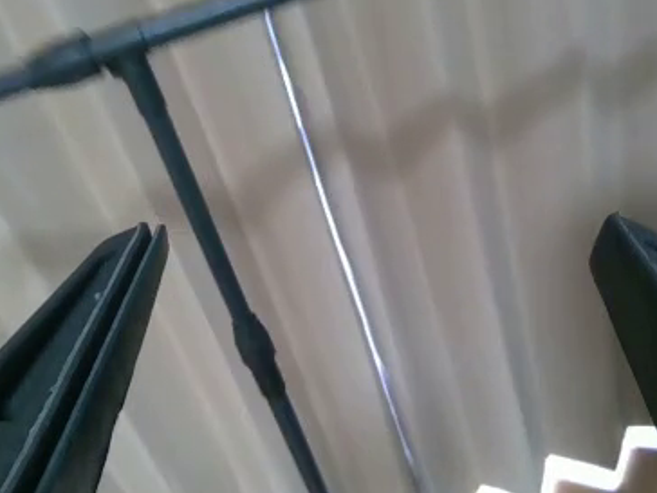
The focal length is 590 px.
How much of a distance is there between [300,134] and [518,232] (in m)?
0.33

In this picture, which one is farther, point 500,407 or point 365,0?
point 500,407

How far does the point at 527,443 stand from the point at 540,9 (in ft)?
2.27

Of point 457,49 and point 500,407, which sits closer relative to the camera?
point 457,49

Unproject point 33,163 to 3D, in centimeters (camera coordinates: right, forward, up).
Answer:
(-30.4, 61.3, 8.6)

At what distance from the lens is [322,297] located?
751mm

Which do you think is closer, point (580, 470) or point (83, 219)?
point (83, 219)

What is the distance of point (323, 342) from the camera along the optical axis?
2.590 feet

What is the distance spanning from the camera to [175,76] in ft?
1.99

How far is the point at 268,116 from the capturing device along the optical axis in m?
0.64

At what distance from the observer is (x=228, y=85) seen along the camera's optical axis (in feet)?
2.03

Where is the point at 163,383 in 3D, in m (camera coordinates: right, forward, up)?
(-0.215, 0.767, -0.179)

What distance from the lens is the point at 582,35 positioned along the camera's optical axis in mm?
687

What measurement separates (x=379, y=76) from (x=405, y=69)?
29mm

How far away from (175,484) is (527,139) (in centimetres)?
69.5

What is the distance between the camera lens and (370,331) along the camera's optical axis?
31.17 inches

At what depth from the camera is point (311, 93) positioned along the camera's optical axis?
63.8 centimetres

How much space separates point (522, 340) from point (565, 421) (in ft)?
0.74

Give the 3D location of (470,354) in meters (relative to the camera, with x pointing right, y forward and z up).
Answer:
(0.209, 0.861, -0.159)

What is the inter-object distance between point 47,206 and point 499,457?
0.80 m

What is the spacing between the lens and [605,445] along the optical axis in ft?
3.41
